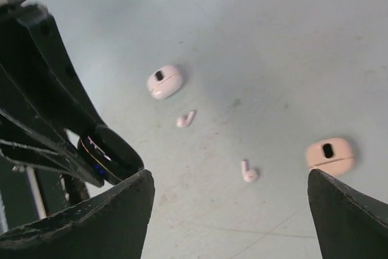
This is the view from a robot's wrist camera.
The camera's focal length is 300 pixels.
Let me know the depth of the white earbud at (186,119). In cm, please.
44.0 centimetres.
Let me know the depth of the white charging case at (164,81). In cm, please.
44.2 centimetres.
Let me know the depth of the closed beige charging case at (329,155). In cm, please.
34.6 centimetres.
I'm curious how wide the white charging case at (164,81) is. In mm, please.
55 millimetres.
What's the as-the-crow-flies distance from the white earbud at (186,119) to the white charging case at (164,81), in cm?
6.5 centimetres.
